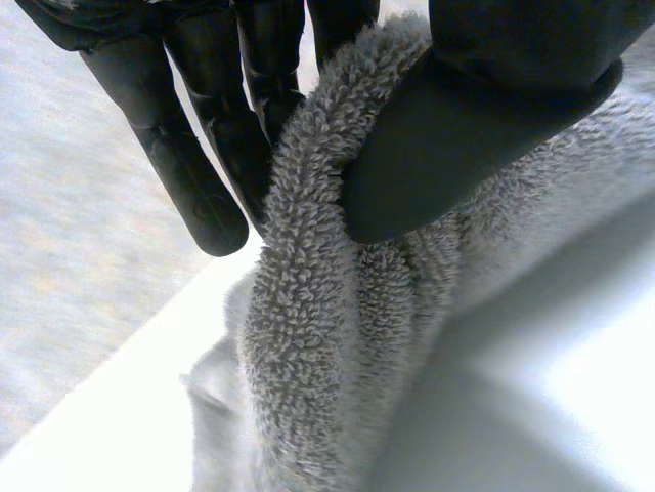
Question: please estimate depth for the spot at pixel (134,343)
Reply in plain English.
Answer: It's about 24.0 in away.

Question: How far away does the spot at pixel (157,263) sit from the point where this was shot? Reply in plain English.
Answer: Somewhere near 25.0 in.

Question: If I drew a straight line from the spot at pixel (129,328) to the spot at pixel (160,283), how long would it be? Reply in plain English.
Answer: They're about 3.3 in apart.

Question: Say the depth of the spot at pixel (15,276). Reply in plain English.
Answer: Roughly 22.0 in.

